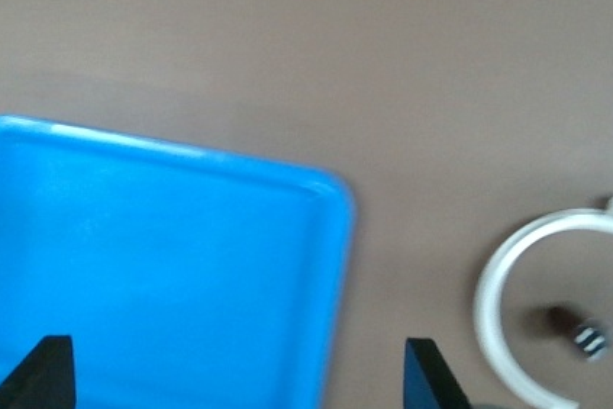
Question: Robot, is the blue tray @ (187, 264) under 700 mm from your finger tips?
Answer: Yep.

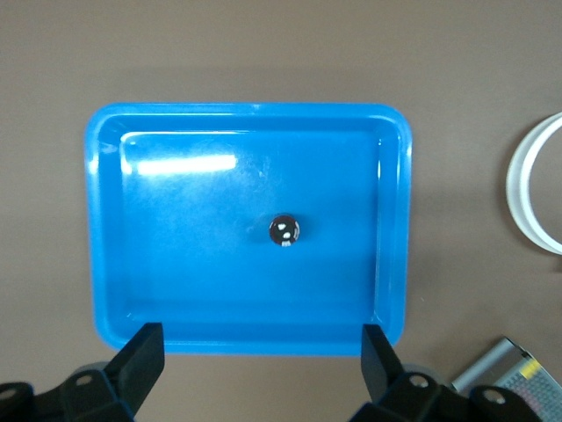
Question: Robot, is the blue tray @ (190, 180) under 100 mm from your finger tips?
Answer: Nope.

